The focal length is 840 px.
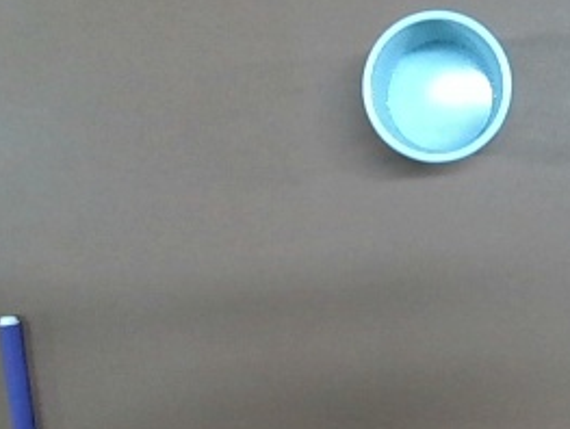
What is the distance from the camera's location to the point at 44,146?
676mm

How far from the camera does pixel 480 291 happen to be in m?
0.606

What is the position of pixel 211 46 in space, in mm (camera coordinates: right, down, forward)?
(-50, -120, 642)

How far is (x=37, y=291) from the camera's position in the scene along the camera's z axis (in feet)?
2.248

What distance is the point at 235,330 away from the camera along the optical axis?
2.137ft

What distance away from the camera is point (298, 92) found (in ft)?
2.066

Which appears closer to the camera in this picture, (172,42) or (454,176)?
(454,176)

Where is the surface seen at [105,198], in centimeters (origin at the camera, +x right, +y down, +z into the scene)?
(-13.1, -1.0, 66.8)

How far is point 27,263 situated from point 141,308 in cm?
9.4

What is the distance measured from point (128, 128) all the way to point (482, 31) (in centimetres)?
28.2

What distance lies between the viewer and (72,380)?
684mm

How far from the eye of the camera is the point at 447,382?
2.019 feet

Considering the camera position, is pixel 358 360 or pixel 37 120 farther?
pixel 37 120

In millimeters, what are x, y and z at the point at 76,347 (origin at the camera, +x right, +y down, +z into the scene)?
(-157, 105, 681)

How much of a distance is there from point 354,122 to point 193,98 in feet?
0.391

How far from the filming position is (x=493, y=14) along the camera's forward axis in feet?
1.947

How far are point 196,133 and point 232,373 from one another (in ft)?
0.599

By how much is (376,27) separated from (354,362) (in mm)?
247

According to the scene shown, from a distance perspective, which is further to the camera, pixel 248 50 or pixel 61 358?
pixel 61 358

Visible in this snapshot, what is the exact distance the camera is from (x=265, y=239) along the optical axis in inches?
25.25
